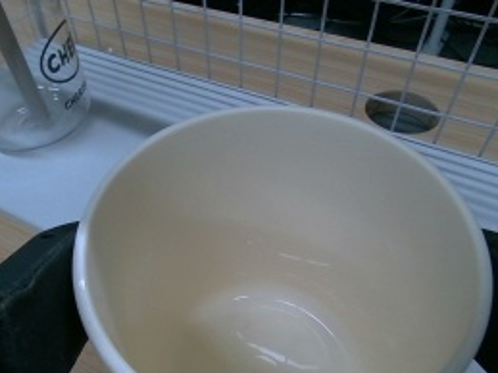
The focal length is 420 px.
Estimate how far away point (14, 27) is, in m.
0.189
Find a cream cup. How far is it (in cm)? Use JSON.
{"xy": [281, 289], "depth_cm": 14.9}
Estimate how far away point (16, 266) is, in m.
0.074
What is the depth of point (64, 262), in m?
0.080
